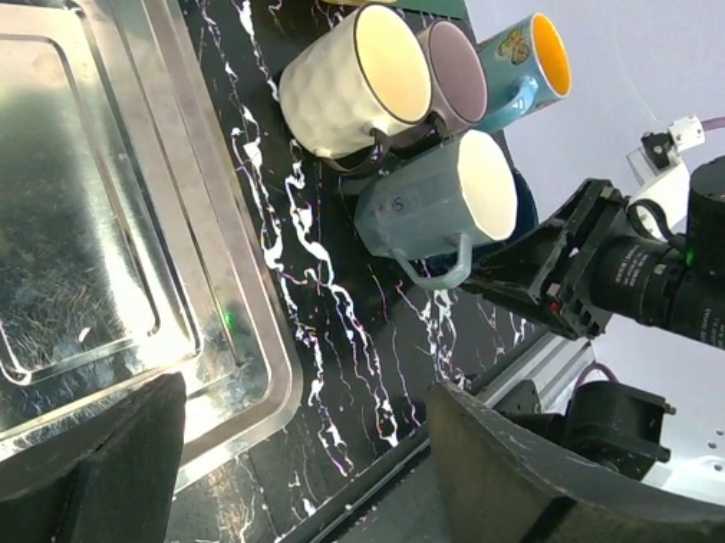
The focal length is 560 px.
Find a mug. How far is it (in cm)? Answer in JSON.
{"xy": [358, 88], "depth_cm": 37.3}
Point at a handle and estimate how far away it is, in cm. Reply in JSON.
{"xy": [460, 272], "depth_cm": 39.0}
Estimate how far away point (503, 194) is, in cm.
42.1
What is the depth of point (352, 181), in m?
0.478
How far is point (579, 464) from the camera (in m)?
0.088
